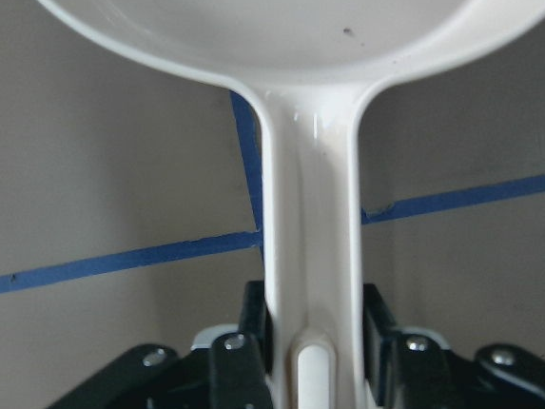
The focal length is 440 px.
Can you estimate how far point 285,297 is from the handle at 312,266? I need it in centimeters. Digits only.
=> 1.4
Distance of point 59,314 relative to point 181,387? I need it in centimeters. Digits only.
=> 16.3
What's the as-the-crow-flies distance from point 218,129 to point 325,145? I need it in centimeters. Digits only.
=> 8.7
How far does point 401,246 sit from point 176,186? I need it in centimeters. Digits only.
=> 12.3
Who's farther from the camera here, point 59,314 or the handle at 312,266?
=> point 59,314
